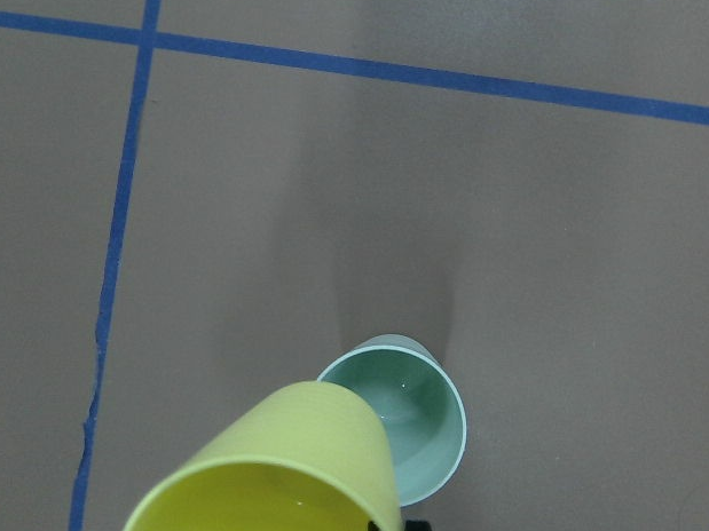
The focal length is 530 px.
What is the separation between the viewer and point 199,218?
339 mm

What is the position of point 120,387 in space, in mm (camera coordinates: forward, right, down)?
(352, -156, 81)

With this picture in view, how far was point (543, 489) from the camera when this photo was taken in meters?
0.324

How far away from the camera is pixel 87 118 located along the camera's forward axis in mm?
343

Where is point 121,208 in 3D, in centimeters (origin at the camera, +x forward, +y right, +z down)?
(34.4, -15.2, -3.7)

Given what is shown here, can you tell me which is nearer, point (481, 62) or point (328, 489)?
point (328, 489)

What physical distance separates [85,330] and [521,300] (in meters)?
0.284

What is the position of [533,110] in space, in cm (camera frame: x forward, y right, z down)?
(31.2, 10.5, -9.2)

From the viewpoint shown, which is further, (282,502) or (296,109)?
(296,109)

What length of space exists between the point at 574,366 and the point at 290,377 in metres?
0.175

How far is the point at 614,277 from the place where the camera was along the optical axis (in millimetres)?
312

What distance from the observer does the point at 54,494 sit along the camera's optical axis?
1.190 ft

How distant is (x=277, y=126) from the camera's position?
1.081 ft

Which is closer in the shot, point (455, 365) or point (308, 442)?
point (308, 442)

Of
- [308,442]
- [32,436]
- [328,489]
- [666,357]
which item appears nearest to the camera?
[308,442]

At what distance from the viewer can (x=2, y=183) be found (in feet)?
1.159

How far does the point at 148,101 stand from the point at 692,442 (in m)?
0.395

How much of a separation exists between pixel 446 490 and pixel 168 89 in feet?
1.011

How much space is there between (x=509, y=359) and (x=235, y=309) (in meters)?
0.174

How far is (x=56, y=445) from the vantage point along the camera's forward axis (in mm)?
360

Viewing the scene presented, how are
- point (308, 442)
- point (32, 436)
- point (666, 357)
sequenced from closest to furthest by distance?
point (308, 442) → point (666, 357) → point (32, 436)

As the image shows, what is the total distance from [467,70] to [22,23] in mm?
291

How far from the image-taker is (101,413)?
355mm
